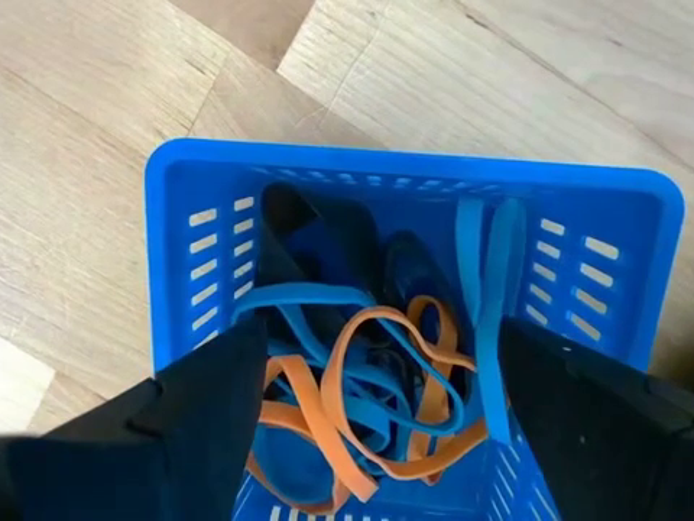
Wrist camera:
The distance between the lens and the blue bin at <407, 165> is 0.098 m.
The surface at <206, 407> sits 0.068 m from the camera.
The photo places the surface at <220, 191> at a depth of 0.125 m.
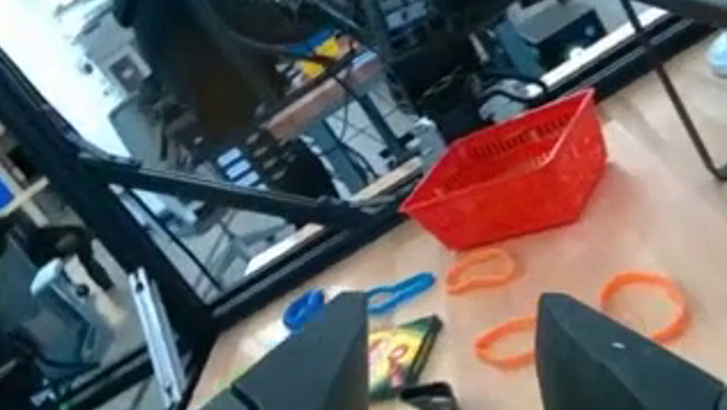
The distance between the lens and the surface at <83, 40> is 4.321 m.
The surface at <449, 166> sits 0.675 m from the camera.
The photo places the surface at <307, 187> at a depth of 2.219 m.
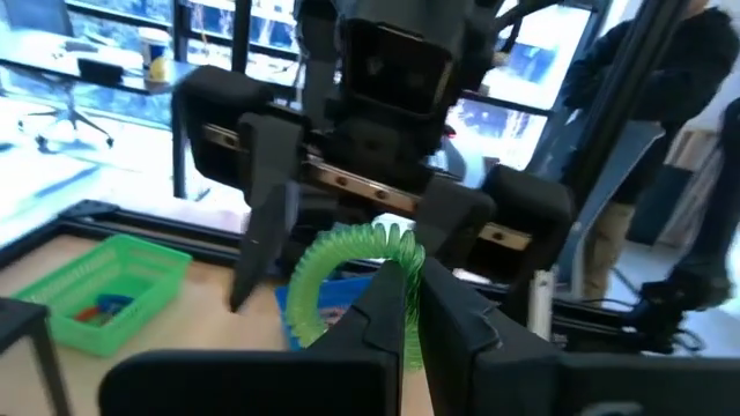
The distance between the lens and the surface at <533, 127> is 3.204 m.
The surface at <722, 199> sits 0.548 m from the camera.
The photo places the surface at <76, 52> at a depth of 1.829 m.
